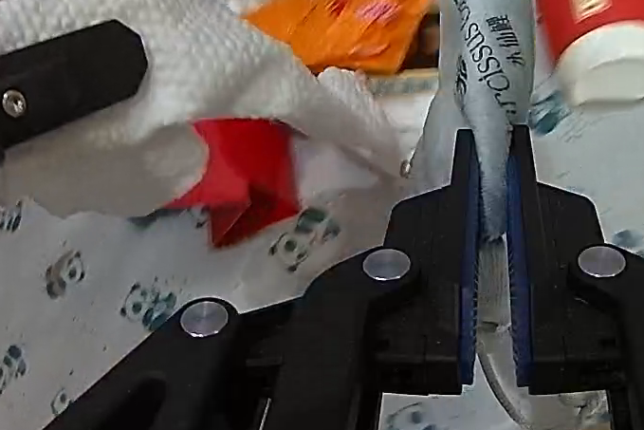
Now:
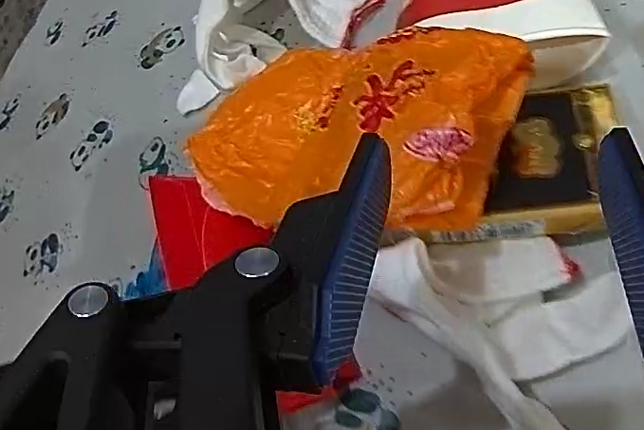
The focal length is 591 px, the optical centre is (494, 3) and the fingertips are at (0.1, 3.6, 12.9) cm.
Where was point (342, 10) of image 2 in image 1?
out of view
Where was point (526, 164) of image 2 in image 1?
[431, 48]
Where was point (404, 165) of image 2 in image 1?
[352, 24]
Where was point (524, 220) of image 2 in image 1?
[428, 78]
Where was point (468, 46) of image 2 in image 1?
out of view
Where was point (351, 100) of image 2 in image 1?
[322, 8]
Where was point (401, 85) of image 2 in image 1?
out of view
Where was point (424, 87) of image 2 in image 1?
out of view
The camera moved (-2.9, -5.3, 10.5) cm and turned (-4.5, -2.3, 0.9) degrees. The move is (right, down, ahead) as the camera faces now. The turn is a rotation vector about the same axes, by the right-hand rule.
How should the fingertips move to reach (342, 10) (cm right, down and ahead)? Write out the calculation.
In image 1: out of view, so can't triangulate
Depth by eye ≈ 27.7 cm
Right of the camera ≈ -7.3 cm
Down from the camera ≈ 0.3 cm
From the fingertips = (right, down, depth) − fingertips = (-7.3, 0.3, 27.7) − (0.1, 3.6, 12.9) = (-7.4, -3.3, 14.8) cm
Would the fingertips close on that exact spot? no
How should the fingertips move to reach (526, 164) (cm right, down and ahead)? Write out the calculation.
In image 1: (431, 48)
Lens distortion: small
Corrected for the turn = (431, 48) rotated by (4.5, 2.3, -0.9) degrees = (455, 2)
Disparity in y = 2 − 164 = -162 px
Pixels from centre = 2 − 3 = -1 px
Depth = (focal length × move down − pixels from centre × move ahead) ÷ disparity = (591 × (-5.3) − (-1) × 10.5) ÷ (-162) = (-3132.3 − (-10.5)) ÷ (-162) = -3121.8 ÷ (-162) = 19.3 cm
Right of the camera ≈ 1.1 cm
Down from the camera ≈ 5.4 cm
From the fingertips = (right, down, depth) − fingertips = (1.1, 5.4, 19.3) − (0.1, 3.6, 12.9) = (1.0, 1.8, 6.4) cm
Would the fingertips close on that exact spot? no
